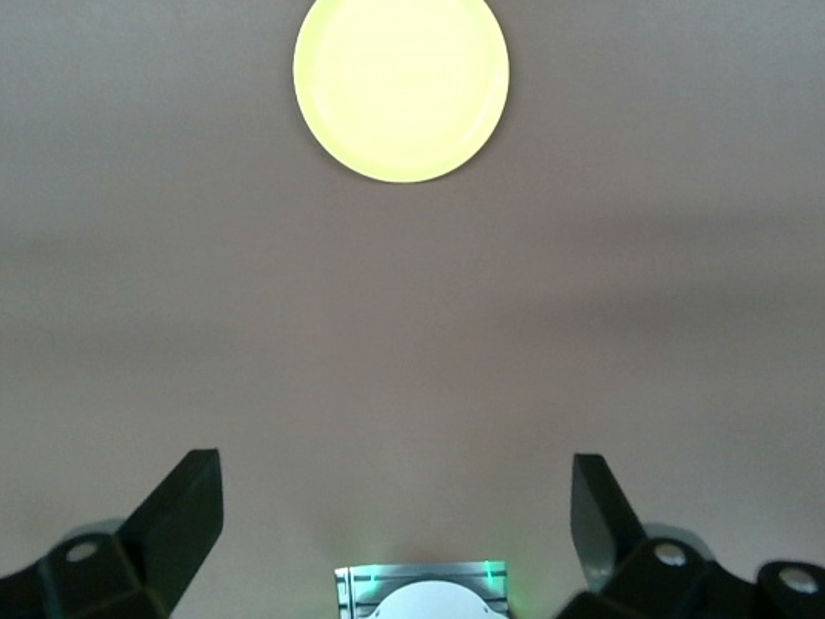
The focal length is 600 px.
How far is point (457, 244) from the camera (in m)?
0.571
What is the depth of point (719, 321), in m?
0.599
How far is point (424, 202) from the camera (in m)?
0.560
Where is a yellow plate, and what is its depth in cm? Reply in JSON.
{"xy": [402, 71], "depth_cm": 52.4}
